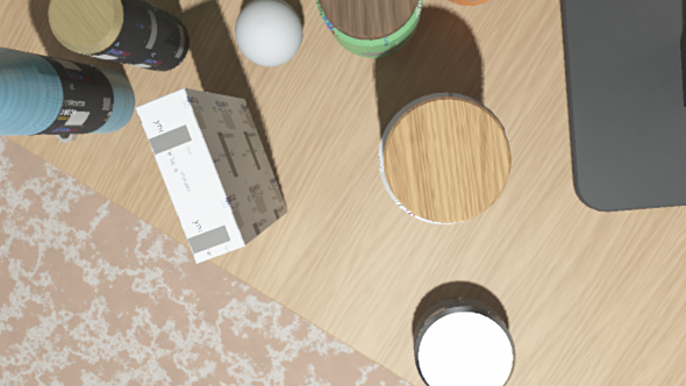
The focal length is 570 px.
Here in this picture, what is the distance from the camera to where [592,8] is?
18.35 inches

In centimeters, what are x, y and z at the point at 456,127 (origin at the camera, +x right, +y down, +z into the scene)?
(7.1, -4.1, 35.6)

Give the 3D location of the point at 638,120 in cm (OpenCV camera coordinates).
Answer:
(24.7, -6.1, 47.3)

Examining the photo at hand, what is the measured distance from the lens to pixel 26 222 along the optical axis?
155.2 cm

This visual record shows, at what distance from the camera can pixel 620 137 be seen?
47.6 centimetres

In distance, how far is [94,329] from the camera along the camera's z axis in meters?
1.569

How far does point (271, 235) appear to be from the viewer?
0.523 m

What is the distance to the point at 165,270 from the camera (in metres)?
1.531

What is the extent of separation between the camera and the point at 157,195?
52.9cm

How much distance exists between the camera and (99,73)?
47.1 centimetres

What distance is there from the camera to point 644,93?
47.0 cm
